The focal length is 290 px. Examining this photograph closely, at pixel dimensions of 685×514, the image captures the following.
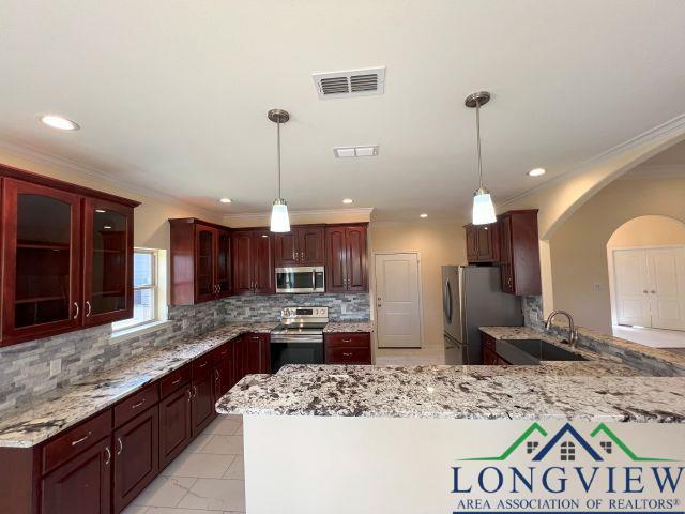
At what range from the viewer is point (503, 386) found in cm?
141

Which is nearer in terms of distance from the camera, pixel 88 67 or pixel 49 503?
pixel 88 67

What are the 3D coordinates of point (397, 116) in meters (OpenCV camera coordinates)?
(0.32, -0.81, 1.67)

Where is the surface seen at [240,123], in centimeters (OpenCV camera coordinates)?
(-60, -78, 171)

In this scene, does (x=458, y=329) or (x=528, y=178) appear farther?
(x=458, y=329)

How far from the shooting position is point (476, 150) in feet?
7.17

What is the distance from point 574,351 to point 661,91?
82.8 inches

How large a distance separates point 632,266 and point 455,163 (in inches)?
264

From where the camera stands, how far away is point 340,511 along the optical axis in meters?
1.29

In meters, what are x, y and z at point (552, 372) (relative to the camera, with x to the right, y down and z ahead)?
(1.28, 0.70, 1.77)

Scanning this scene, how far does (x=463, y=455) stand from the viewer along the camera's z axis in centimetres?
128

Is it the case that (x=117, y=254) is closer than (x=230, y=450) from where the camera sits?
Yes

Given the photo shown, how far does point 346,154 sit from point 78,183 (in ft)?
7.09

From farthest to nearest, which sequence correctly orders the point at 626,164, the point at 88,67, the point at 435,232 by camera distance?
the point at 435,232, the point at 626,164, the point at 88,67

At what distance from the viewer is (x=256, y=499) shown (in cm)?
133

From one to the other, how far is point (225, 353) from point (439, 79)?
3428 mm

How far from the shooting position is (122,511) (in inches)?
79.8

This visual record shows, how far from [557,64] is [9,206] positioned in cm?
283

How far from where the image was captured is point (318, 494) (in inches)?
51.5

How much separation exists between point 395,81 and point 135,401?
2629 millimetres

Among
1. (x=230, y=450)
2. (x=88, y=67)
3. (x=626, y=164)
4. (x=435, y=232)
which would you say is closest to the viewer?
(x=88, y=67)

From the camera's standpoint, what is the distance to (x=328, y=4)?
0.94 metres

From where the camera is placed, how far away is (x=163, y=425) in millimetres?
2365
